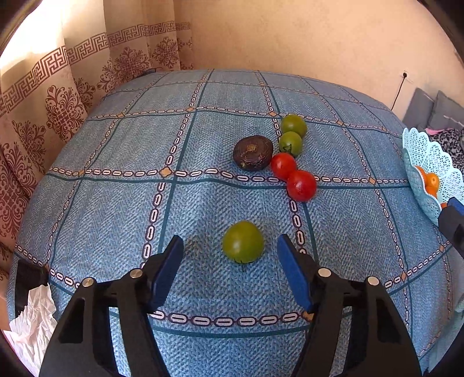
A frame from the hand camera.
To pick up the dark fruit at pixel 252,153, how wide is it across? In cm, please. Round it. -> 4 cm
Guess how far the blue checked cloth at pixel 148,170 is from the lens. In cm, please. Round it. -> 18 cm
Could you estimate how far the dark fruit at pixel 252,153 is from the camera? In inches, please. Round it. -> 7 in
